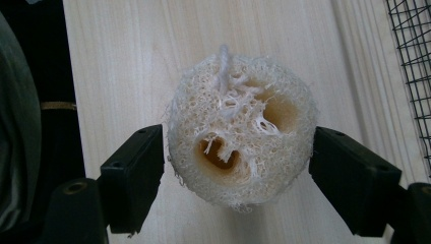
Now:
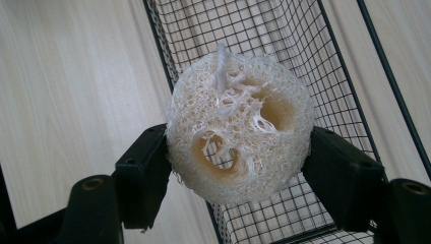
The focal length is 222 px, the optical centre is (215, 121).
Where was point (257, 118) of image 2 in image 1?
moved
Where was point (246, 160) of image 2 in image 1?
moved
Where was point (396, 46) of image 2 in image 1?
out of view
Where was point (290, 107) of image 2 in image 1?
moved
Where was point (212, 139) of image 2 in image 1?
moved
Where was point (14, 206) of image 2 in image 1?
[89, 173]
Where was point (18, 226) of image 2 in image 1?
hidden
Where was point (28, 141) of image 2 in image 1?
[122, 76]
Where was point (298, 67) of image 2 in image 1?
out of view
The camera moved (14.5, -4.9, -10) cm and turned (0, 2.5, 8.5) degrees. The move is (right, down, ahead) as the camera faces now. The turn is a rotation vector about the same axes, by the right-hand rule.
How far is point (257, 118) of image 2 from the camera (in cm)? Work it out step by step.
In image 1: it moved, so can't triangulate
Estimated depth ≈ 8.2 cm
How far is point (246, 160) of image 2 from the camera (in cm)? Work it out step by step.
In image 1: it moved, so can't triangulate
Estimated depth ≈ 8.2 cm
